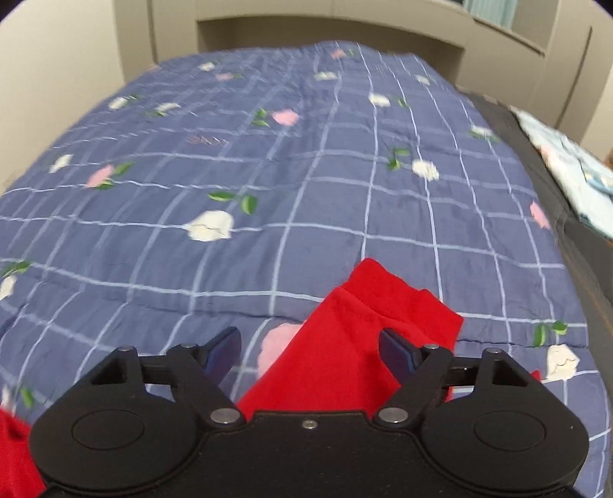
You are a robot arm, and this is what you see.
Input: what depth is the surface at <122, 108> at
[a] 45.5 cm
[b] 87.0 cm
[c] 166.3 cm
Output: a
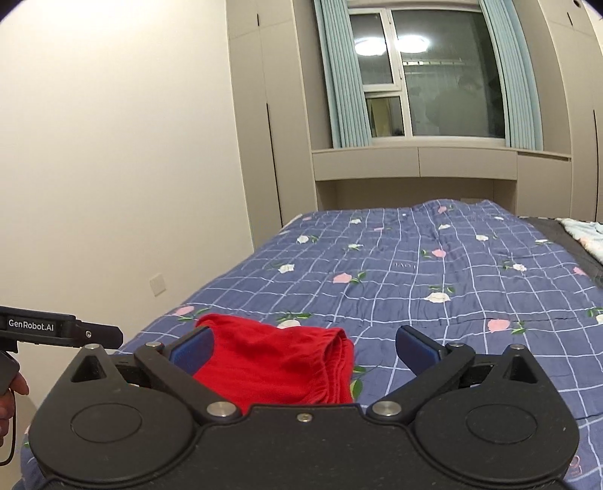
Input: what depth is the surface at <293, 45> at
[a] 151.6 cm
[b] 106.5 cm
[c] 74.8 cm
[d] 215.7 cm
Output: a
